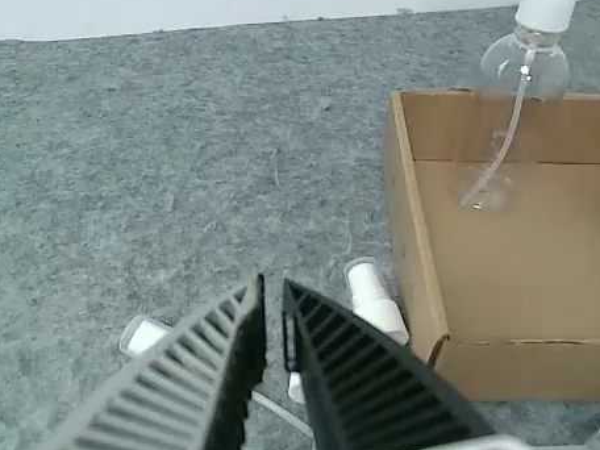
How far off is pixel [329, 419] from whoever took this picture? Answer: Roughly 8.9 centimeters.
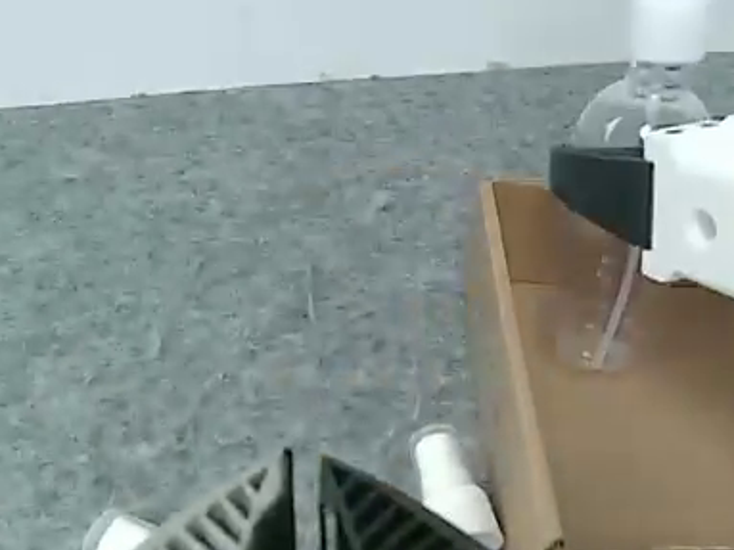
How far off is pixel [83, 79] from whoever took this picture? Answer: Roughly 46.3 centimeters.
